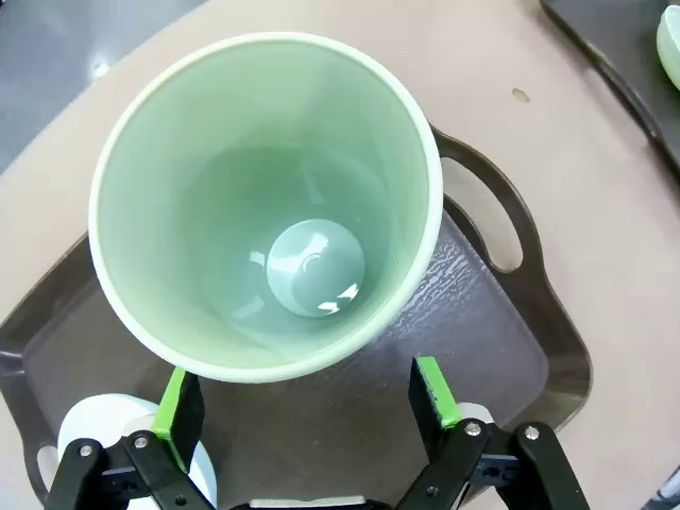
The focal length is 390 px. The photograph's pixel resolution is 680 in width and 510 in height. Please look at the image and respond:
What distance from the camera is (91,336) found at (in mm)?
249

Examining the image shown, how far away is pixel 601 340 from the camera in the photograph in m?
0.228

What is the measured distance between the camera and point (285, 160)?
0.495 feet

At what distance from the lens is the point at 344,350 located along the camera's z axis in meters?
0.077

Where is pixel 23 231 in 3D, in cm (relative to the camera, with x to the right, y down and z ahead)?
(-27.9, -2.9, 27.0)

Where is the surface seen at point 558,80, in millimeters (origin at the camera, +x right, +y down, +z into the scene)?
(185, -150, 254)

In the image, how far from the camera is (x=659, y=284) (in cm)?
22.9

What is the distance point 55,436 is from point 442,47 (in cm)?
44.9

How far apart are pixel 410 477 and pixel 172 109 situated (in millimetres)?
242

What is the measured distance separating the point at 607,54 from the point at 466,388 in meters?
0.317

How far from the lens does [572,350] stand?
211mm

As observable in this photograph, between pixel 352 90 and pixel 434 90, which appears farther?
pixel 434 90

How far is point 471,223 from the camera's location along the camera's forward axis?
0.776ft

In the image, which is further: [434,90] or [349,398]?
[434,90]

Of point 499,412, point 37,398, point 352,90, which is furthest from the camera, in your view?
point 37,398

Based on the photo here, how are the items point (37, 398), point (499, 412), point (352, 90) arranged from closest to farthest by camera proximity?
point (352, 90) → point (499, 412) → point (37, 398)

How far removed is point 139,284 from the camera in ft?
0.314

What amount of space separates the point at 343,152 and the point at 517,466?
0.385ft

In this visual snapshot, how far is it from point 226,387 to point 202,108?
186 mm

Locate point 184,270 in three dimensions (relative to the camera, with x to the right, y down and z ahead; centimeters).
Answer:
(-5.1, 0.3, 12.5)

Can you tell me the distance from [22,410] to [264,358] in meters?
0.302

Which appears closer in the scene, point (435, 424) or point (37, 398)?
point (435, 424)

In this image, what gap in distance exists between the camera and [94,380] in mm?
245
